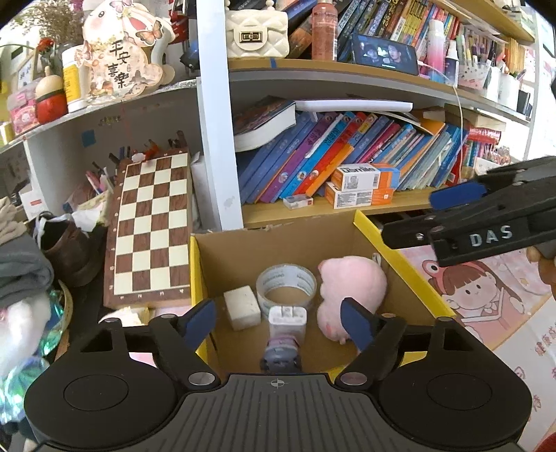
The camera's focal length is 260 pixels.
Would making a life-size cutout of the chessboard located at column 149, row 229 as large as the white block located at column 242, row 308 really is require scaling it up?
No.
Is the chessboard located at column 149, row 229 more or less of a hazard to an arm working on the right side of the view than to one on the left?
Less.
